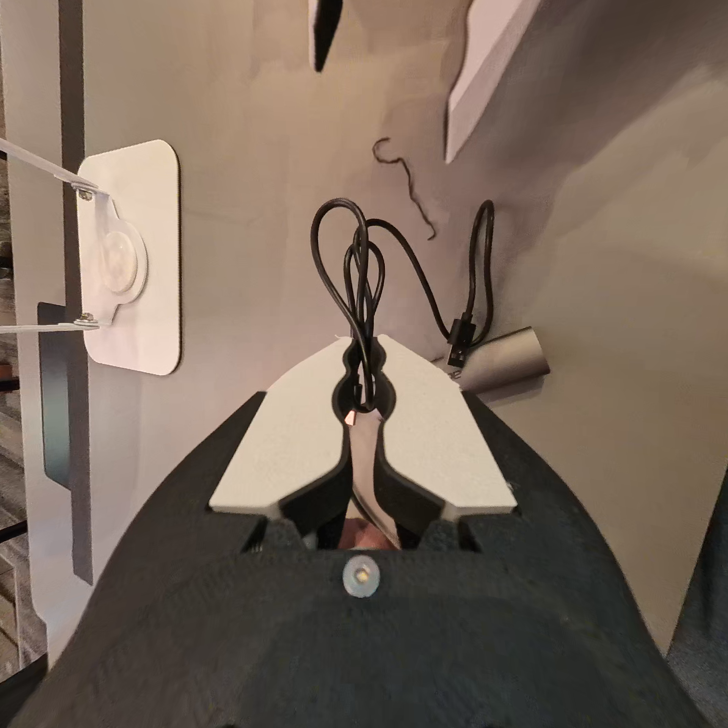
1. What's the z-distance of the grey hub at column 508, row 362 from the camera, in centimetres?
17.8 cm.
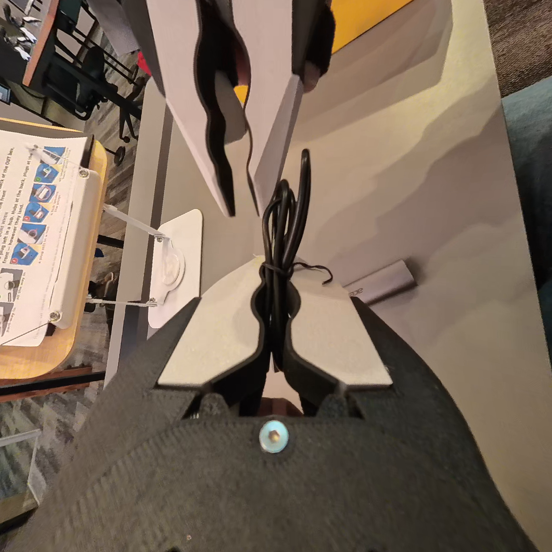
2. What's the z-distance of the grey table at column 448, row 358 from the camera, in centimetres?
19.9 cm.
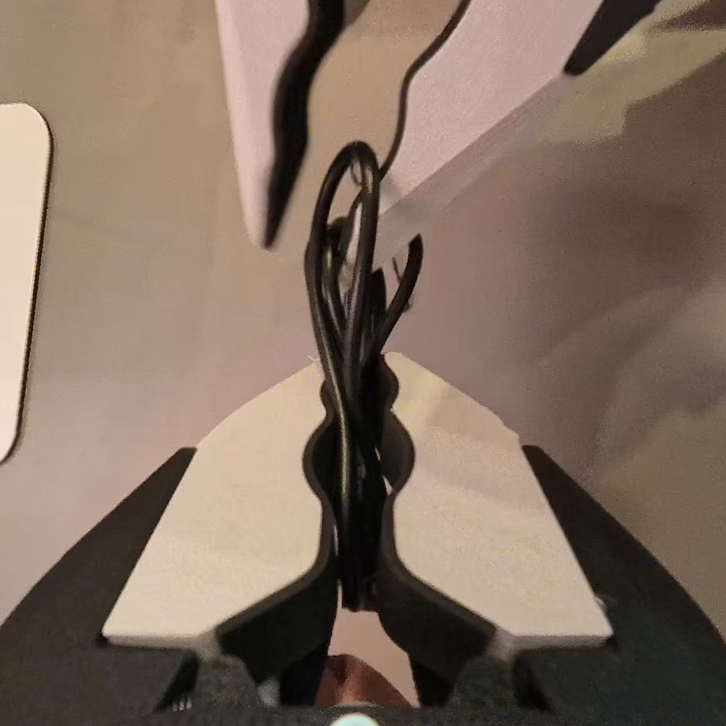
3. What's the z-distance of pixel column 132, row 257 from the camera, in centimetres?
28.7 cm.
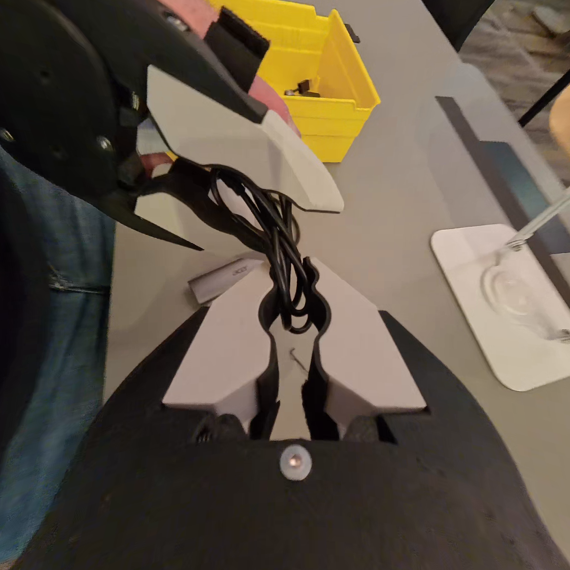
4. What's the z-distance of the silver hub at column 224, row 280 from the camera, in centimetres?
28.5 cm.
